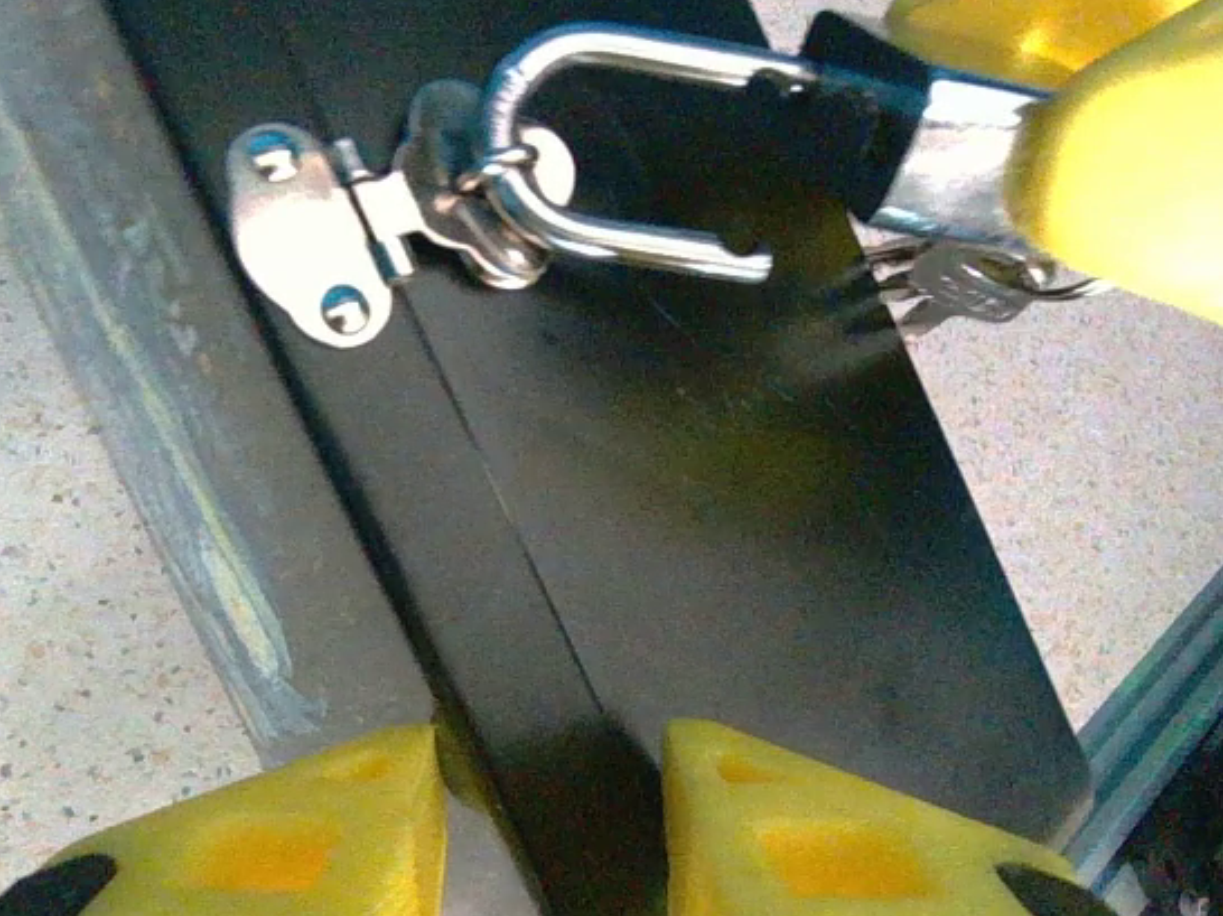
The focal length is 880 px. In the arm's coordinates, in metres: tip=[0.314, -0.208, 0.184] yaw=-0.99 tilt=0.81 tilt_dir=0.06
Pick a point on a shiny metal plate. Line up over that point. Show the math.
Shiny metal plate: pixel (307, 227)
Going straight down, the gripper lands at: (549, 769)
Gap right in the image ≈ -0.030 m
Gap up in the image ≈ 0.054 m
Image right, in the arm's axes = (cos(yaw), sin(yaw)) = (cos(-0.99), sin(-0.99)) = (0.549, -0.836)
Image up, in the arm's axes = (-sin(yaw), cos(yaw)) = (0.836, 0.549)
Move = gap right · image right + gap up · image up = -0.030 · (0.549, -0.836) + 0.054 · (0.836, 0.549) = (0.029, 0.055) m
Target = tip + move = (0.314, -0.208) + (0.029, 0.055) = (0.343, -0.153) m
Distance to move = √(0.029² + 0.055²) = 0.062 m
Lined up already (within 0.02 m)? 0.062 ≥ 0.02, so no
